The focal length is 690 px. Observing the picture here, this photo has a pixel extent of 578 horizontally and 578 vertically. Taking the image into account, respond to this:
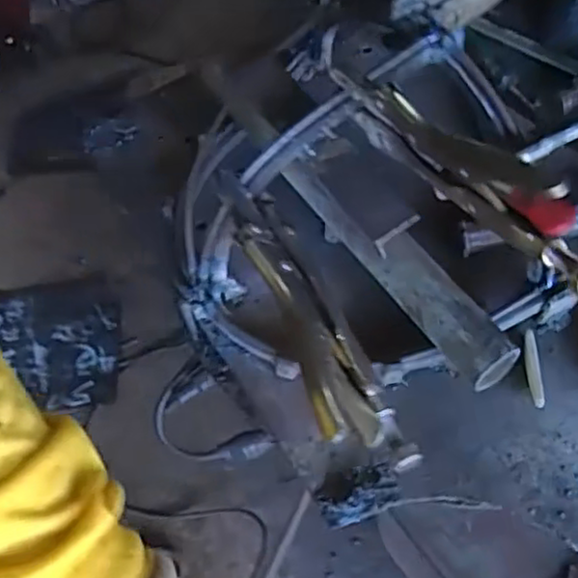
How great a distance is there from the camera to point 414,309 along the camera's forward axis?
1.274 feet

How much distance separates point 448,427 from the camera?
395mm

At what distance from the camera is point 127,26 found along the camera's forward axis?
1835mm

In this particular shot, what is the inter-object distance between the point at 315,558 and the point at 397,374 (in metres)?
0.866

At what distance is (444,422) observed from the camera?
39.7cm

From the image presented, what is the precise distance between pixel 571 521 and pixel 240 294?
0.228 meters

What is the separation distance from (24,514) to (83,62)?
1610 mm

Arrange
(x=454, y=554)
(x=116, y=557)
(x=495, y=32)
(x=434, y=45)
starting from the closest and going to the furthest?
(x=116, y=557), (x=434, y=45), (x=495, y=32), (x=454, y=554)

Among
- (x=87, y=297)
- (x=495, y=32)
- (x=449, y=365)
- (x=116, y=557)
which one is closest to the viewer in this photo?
(x=116, y=557)

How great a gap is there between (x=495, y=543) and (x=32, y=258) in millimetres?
1123

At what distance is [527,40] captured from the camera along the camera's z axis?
0.555 m

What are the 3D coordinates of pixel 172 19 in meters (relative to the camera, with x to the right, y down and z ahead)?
(-0.311, -0.722, 1.832)

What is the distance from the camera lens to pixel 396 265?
391 millimetres

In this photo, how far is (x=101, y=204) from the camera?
1501mm

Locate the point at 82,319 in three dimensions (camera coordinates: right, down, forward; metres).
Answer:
(-0.403, 0.058, 1.411)

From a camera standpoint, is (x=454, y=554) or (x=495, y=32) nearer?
(x=495, y=32)

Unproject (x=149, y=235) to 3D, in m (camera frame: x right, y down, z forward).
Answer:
(-0.280, -0.110, 1.423)

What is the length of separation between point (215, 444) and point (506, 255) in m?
0.596

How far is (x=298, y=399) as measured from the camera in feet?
1.334

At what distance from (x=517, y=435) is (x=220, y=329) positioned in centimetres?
18.4

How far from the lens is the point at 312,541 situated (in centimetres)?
117.9

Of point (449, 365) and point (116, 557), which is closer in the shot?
point (116, 557)

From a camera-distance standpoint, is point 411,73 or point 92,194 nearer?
point 411,73
